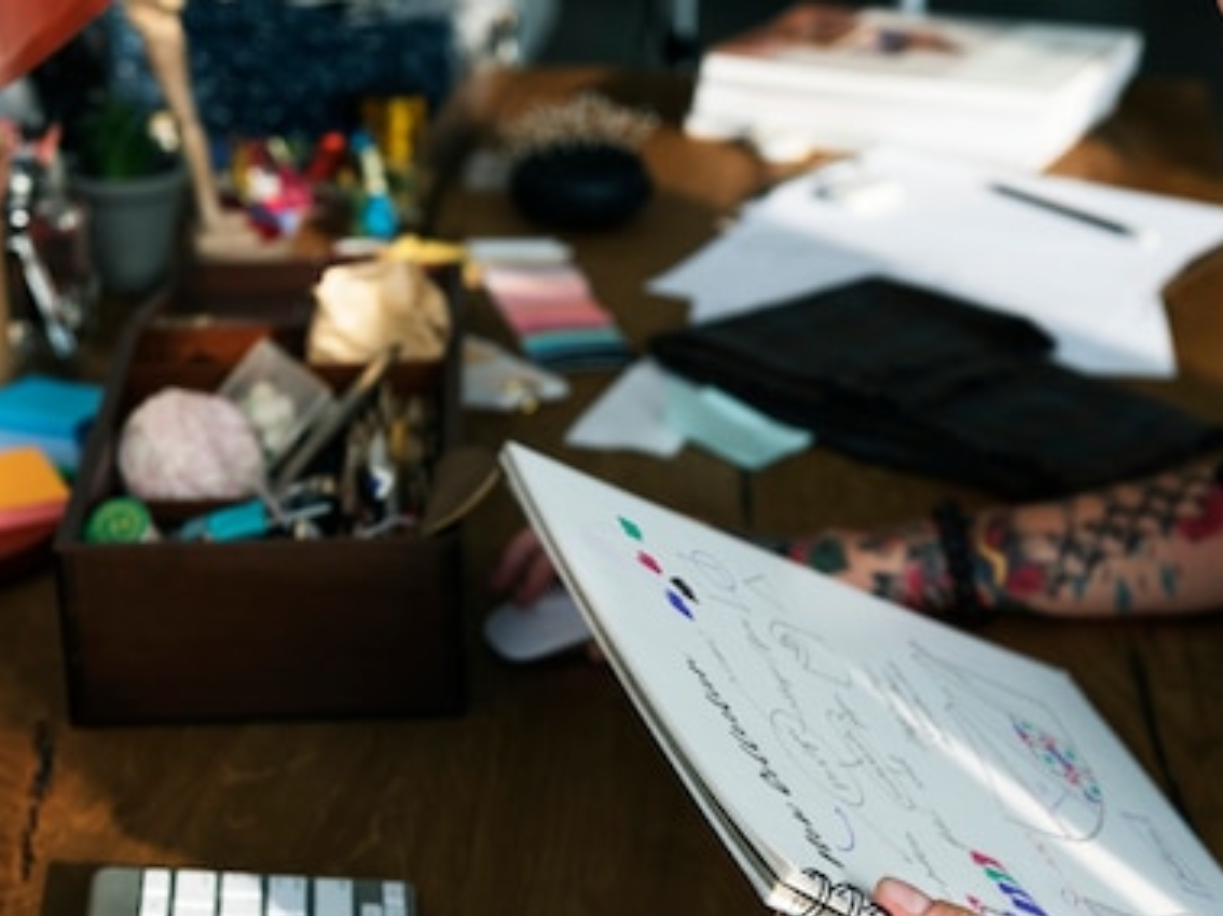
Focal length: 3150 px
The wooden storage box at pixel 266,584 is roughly 0.2 m across.
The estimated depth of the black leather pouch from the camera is 2.0 m.
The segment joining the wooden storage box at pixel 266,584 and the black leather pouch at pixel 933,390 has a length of 0.6 m.
